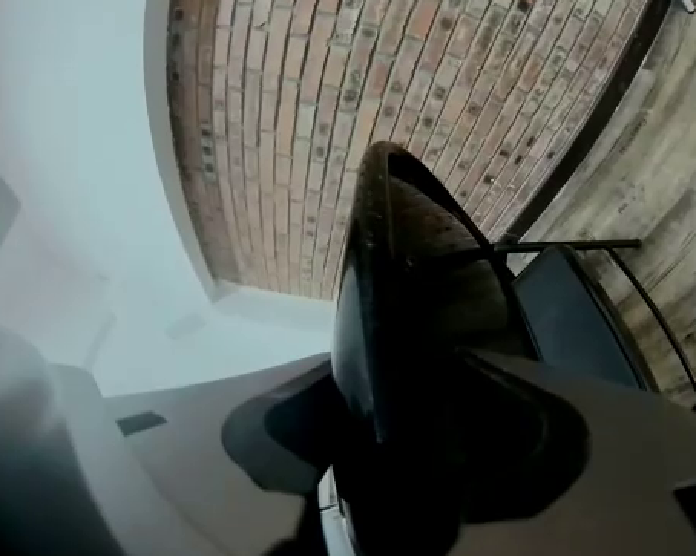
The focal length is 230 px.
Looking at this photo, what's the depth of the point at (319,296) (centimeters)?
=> 131.4 cm
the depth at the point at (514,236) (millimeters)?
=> 806 mm
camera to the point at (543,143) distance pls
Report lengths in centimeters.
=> 48.6 cm
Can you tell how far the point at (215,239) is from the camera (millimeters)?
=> 1044 mm
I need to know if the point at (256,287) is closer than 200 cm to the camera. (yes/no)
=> Yes
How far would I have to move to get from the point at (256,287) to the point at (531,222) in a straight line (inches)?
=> 55.3 in
